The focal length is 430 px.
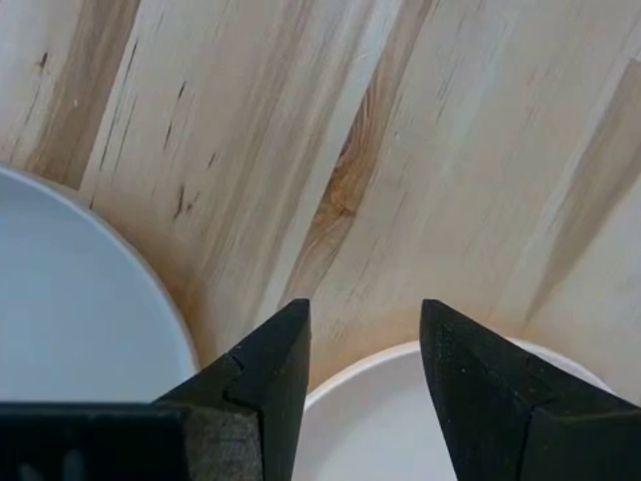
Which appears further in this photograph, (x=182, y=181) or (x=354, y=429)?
(x=354, y=429)

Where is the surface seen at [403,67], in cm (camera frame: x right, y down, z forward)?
(3.2, -6.7, 16.6)

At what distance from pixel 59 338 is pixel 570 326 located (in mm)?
219

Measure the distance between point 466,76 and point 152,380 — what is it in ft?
0.582

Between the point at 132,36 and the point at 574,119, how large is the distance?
0.175m

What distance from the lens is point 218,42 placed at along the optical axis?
0.161 metres

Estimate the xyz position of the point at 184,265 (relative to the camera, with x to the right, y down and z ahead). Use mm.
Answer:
(-54, 10, 175)

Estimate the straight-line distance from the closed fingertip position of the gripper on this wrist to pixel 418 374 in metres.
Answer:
0.093

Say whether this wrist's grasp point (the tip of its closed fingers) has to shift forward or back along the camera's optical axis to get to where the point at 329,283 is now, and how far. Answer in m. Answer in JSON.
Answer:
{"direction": "forward", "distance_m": 0.071}

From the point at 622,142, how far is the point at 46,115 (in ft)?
0.751

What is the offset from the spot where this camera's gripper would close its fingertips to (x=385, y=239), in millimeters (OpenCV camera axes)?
(14, -20, 69)

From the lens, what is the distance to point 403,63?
0.166m

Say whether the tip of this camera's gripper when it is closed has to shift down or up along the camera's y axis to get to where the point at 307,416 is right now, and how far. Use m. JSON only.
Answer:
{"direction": "down", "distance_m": 0.050}

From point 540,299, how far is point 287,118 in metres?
0.133

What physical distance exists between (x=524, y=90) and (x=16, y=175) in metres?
0.189

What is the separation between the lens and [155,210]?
0.170 m

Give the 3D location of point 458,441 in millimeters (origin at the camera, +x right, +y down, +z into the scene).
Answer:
(27, 39, 82)

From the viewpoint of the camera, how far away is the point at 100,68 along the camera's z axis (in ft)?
0.525

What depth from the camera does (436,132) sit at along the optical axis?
172 mm

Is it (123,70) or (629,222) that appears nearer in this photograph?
(123,70)

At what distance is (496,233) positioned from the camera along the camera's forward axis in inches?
7.10

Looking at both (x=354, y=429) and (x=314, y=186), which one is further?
(x=354, y=429)

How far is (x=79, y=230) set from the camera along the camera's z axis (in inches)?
6.66

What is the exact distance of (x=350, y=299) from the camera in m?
0.181

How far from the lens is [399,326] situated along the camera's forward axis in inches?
7.28
